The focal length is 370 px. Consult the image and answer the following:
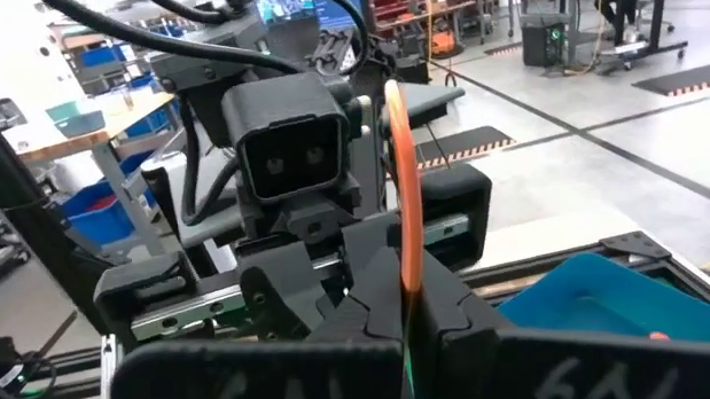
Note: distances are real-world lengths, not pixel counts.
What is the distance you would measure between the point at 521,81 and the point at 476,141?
1664mm

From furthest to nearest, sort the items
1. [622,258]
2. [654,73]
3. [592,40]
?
[592,40]
[654,73]
[622,258]

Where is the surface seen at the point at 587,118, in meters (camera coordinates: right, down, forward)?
(1.883, -0.654, 2.997)

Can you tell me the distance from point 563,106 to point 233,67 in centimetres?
373.6

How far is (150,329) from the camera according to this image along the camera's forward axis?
15.1 cm

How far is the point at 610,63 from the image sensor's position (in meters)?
3.83

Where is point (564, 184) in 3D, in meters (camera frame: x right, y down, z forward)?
(1.280, -0.094, 2.262)

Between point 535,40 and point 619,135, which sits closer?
point 619,135

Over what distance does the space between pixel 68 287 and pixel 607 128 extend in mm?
3288

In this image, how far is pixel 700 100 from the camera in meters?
2.85

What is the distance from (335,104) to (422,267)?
0.333 ft

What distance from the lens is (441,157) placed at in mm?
2917

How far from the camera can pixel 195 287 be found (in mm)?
163

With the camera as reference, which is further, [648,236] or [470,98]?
[470,98]

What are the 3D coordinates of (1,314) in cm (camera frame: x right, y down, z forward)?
(-221.2, 72.2, 231.6)

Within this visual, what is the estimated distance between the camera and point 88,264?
434 millimetres

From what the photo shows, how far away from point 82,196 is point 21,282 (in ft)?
3.86

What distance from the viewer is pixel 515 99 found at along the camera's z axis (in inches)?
146.84

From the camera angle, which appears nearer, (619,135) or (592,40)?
(619,135)

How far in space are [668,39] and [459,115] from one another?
8.675ft

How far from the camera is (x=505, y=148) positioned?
282.9 cm

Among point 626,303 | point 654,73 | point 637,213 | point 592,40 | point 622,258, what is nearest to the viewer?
point 626,303

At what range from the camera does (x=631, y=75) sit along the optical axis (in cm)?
361.4
